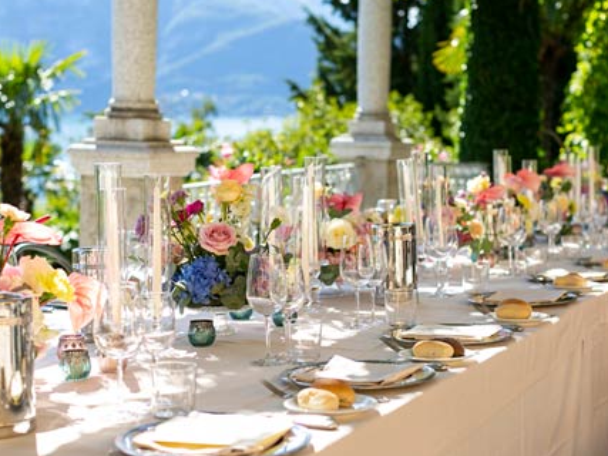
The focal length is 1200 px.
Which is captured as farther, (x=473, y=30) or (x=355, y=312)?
(x=473, y=30)

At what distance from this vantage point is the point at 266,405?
2207mm

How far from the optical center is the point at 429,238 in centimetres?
358

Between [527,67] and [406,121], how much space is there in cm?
492

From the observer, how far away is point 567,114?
34.9 ft

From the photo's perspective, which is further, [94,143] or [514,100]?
[514,100]

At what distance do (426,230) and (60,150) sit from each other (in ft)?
40.0

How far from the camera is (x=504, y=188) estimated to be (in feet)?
14.2

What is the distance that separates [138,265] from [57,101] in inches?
426

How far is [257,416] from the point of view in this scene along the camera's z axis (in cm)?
201

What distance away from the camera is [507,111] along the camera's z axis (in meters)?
11.3

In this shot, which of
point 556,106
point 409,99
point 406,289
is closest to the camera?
point 406,289

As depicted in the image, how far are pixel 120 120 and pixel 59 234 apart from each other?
3.83 meters

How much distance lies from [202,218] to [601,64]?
731 centimetres

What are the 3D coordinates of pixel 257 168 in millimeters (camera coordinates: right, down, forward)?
(-353, -444, 8995)

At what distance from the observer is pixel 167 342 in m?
2.29

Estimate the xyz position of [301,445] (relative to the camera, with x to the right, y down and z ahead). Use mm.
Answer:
(-4, 337, 1854)

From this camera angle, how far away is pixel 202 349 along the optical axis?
2.78 metres

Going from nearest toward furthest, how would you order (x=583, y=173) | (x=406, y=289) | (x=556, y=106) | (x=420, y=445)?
(x=420, y=445), (x=406, y=289), (x=583, y=173), (x=556, y=106)

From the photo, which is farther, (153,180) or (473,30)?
(473,30)

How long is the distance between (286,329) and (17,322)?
81cm

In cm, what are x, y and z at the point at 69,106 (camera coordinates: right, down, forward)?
(-266, -138, 1353)

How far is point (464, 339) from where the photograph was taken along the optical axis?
111 inches
